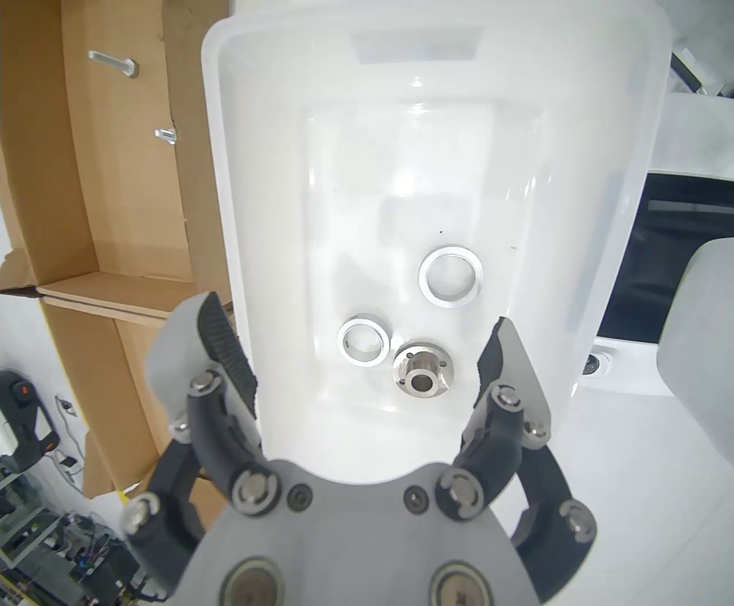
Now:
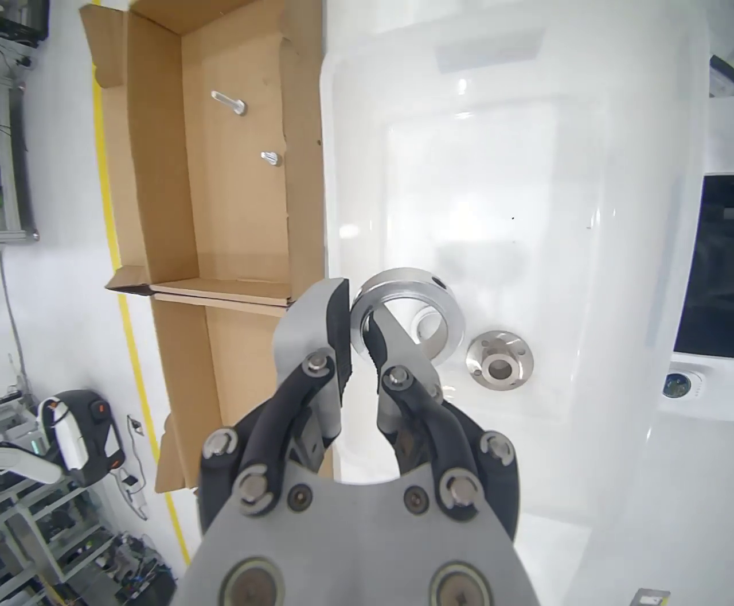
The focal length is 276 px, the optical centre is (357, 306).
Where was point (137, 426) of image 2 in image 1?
[68, 406]
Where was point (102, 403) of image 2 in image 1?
[25, 384]
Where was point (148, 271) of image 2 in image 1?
[32, 271]
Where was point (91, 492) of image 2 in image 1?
[28, 475]
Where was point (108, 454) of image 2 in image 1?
[39, 438]
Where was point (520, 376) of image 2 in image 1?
[441, 385]
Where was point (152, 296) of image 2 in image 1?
[41, 299]
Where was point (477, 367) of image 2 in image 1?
[402, 377]
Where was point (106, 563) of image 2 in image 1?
[56, 543]
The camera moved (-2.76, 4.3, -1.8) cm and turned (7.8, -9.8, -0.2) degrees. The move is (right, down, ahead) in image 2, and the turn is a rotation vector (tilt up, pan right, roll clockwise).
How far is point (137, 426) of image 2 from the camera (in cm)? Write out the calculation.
Same point in image 1: (68, 406)
Lens distortion: too large to triangulate
Estimated depth: about 190.4 cm
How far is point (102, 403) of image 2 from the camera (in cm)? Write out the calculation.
Same point in image 1: (25, 384)
Lens distortion: too large to triangulate
Estimated depth: about 198.2 cm
